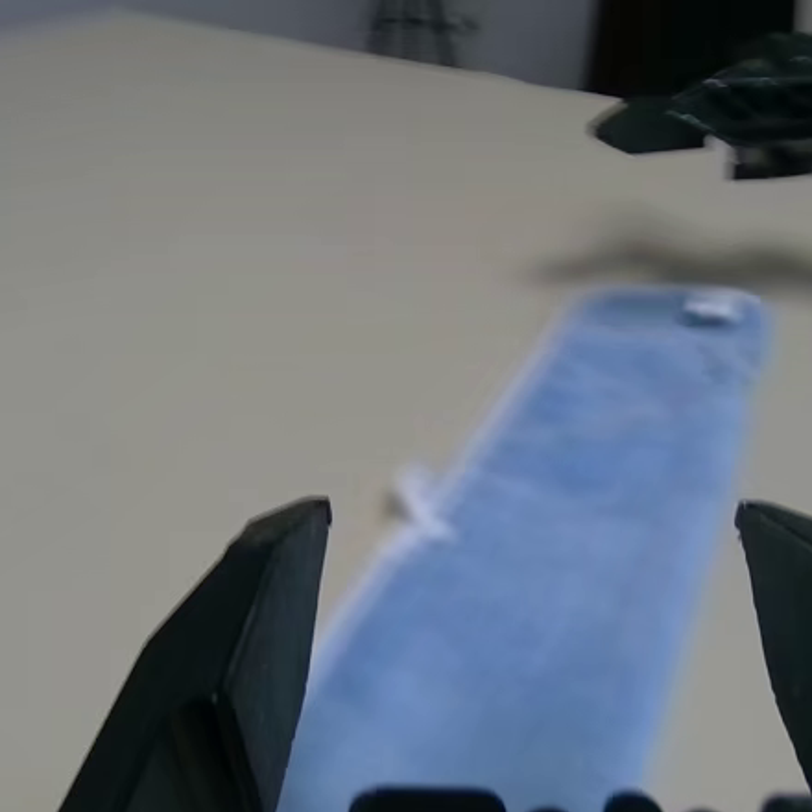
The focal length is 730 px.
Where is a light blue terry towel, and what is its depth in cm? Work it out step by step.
Pixel: (504, 654)
Opposite edges: (390, 550), (674, 670)
Size in pixels = √((674 − 390)² + (670 − 550)²) = 308 px
Real size ≈ 11.1 cm
Distance from the camera = focal length × real size ÷ size in pixels = 730 × 11.1 ÷ 308 = 26.3 cm
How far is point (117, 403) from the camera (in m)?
0.341
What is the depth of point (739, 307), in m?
0.420
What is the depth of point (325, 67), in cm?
71.4
